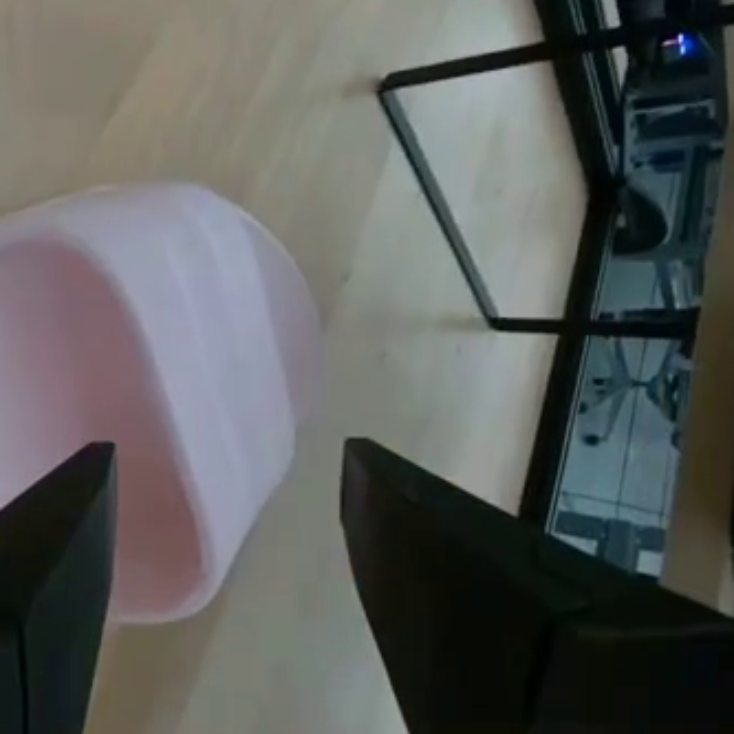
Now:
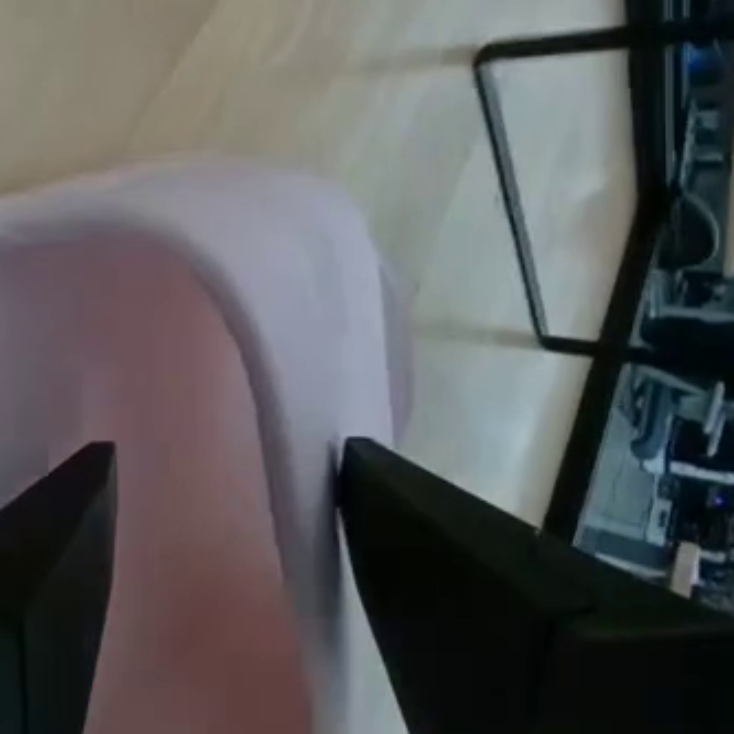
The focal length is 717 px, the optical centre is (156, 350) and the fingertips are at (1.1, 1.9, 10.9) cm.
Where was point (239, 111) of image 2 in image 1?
[165, 147]
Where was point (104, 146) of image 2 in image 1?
[61, 179]
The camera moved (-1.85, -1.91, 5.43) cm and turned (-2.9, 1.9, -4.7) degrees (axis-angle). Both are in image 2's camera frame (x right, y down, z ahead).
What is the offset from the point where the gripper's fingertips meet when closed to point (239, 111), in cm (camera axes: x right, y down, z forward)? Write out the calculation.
In image 1: (165, 147)
Lens distortion: small
Without the rotation = (165, 147) rotated by (2.9, -1.9, 4.7) degrees = (160, 108)
Parallax in x = 160 - 239 = -79 px
Pixels from centre = 160 - 156 = 4 px
Depth = (focal length * move right - pixels from centre * move ahead) / parallax = (717 * (-1.85) - 4 * 5.43) / (-79) = (-1326.45 - 21.72) / (-79) = -1348.17 / (-79) = 17.1 cm
Right of the camera = (x - centre x) * depth / focal length = (239 - 156) * 17.1 / 717 = 2.0 cm
Down from the camera = (y - centre y) * depth / focal length = (111 - 350) * 17.1 / 717 = -5.7 cm
From the fingertips = (right, down, depth) - fingertips = (2.0, -5.7, 17.1) - (1.1, 1.9, 10.9) = (0.9, -7.6, 6.2) cm
Is that point where the fingertips would close? no
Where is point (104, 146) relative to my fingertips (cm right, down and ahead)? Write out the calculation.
In image 1: (61, 179)
Lens distortion: small
Without the rotation = (61, 179) rotated by (2.9, -1.9, 4.7) degrees = (51, 131)
Parallax in x = 51 - 104 = -53 px
Pixels from centre = 51 - 156 = -105 px
Depth = (focal length * move right - pixels from centre * move ahead) / parallax = (717 * (-1.85) - (-105) * 5.43) / (-53) = (-1326.45 - (-570.15)) / (-53) = -756.3 / (-53) = 14.3 cm
Right of the camera = (x - centre x) * depth / focal length = (104 - 156) * 14.3 / 717 = -1.0 cm
Down from the camera = (y - centre y) * depth / focal length = (146 - 350) * 14.3 / 717 = -4.1 cm
From the fingertips = (right, down, depth) - fingertips = (-1.0, -4.1, 14.3) - (1.1, 1.9, 10.9) = (-2.1, -6.0, 3.4) cm
Is that point where the fingertips would close? no
